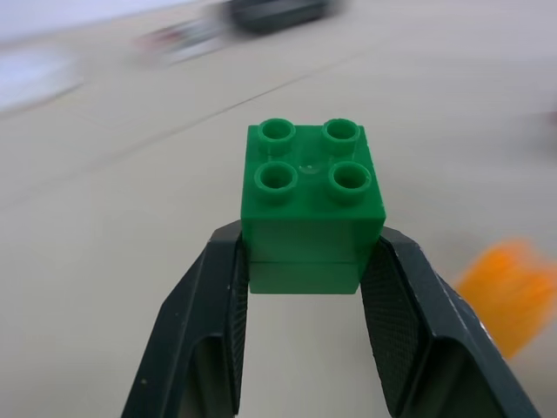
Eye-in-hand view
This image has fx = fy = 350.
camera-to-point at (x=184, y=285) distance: 6.8 cm
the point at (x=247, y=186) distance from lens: 8.1 cm
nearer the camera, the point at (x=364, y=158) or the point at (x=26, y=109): the point at (x=364, y=158)
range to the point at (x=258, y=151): 8.7 cm
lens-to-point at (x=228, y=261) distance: 7.3 cm
